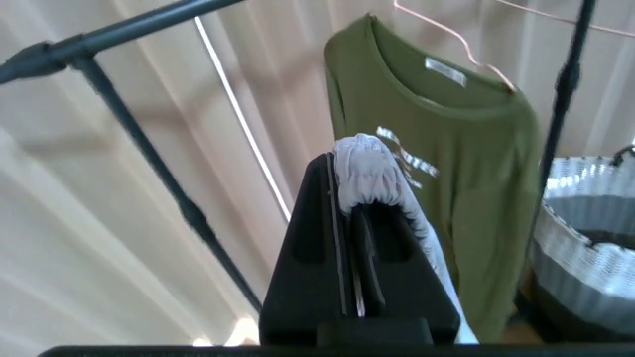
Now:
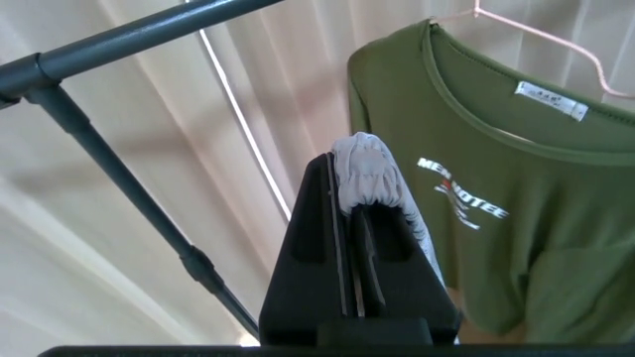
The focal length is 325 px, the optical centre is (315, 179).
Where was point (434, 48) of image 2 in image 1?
[375, 34]
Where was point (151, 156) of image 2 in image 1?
[153, 125]
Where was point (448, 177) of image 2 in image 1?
[398, 142]
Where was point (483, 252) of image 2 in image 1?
[425, 204]
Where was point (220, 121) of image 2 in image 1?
[210, 95]
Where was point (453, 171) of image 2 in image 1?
[400, 136]
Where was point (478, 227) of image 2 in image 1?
[420, 186]
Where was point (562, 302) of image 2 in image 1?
[473, 234]
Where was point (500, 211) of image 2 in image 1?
[431, 166]
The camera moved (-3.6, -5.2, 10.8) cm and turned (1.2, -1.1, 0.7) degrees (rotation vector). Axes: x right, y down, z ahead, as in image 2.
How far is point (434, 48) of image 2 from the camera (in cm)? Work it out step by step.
Same point in image 1: (375, 34)
Lens distortion: small
Without the rotation = (375, 34) rotated by (-1.2, 1.1, -0.7) degrees = (379, 41)
Parallax in x = 379 - 434 = -55 px
Pixels from centre = 379 - 315 = 64 px
Depth = (focal length * move right - pixels from centre * move ahead) / parallax = (325 * (-3.6) - 64 * 10.8) / (-55) = (-1170 - 691.2) / (-55) = -1861.2 / (-55) = 33.8 cm
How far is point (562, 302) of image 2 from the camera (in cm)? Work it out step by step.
Same point in image 1: (473, 234)
Lens distortion: small
Without the rotation = (473, 234) rotated by (-1.2, 1.1, -0.7) degrees = (482, 240)
Parallax in x = 482 - 562 = -80 px
Pixels from centre = 482 - 315 = 167 px
Depth = (focal length * move right - pixels from centre * move ahead) / parallax = (325 * (-3.6) - 167 * 10.8) / (-80) = (-1170 - 1803.6) / (-80) = -2973.6 / (-80) = 37.2 cm
